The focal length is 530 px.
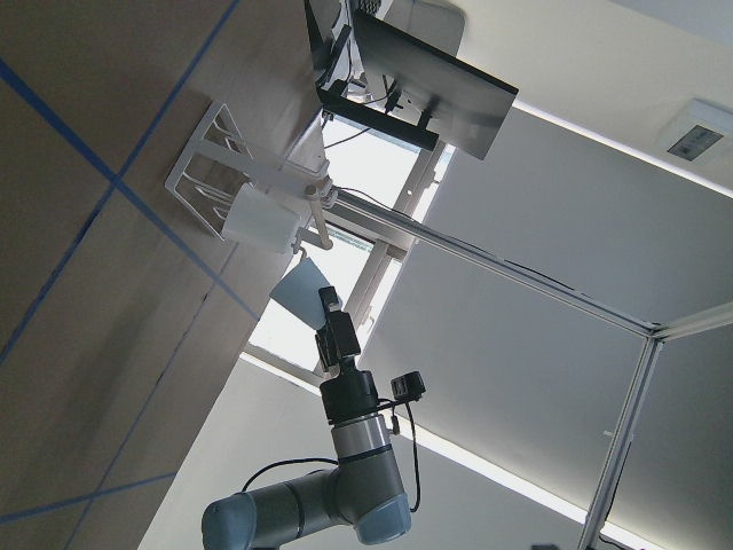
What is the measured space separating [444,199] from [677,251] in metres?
1.194

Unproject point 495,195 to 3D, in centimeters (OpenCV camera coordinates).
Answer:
(66.8, -43.1, 277.3)

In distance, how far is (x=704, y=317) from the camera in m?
1.113

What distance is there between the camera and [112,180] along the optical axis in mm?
554

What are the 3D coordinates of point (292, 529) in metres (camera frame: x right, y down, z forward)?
(-0.089, 0.302, 0.638)

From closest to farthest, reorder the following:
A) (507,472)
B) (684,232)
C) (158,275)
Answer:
(158,275) < (507,472) < (684,232)

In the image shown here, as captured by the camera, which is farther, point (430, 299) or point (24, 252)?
point (430, 299)

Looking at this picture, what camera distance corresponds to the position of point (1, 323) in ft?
1.601

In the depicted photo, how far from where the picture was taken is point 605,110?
2.580 meters

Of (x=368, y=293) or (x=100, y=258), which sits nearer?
(x=100, y=258)

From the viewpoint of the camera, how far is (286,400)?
2.419 m

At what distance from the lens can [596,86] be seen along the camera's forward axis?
2449mm

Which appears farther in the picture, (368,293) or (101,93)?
(368,293)

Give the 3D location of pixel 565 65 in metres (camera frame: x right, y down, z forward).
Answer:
(0.900, -0.964, 2.416)

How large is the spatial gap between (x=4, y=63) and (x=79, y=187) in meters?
0.147

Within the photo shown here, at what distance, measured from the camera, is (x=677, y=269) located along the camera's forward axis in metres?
2.663

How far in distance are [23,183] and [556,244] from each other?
2586mm

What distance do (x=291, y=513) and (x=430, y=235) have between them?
87.6 cm

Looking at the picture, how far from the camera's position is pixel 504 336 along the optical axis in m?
2.570

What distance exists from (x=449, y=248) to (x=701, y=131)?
1.654 metres

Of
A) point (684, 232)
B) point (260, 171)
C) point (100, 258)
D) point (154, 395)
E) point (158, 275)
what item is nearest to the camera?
point (100, 258)

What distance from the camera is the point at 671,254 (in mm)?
2677

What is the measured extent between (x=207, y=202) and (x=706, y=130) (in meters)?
2.329
